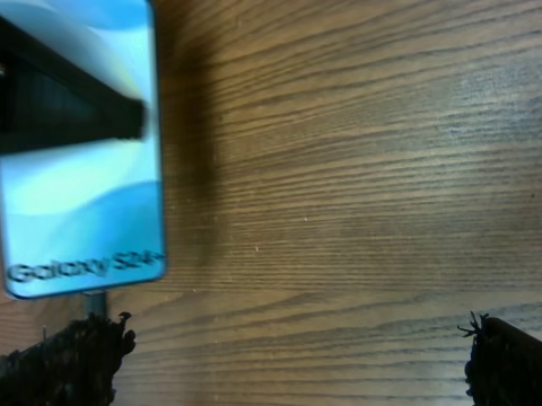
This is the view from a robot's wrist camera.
The spot at pixel column 405, row 70 lies at roughly 19 centimetres from the camera.
Looking at the spot at pixel column 168, row 46 and the spot at pixel column 377, row 24, what sits nearer the lens is the spot at pixel column 377, row 24.
In this image, the depth of the spot at pixel column 526, row 359 is roughly 7 centimetres.
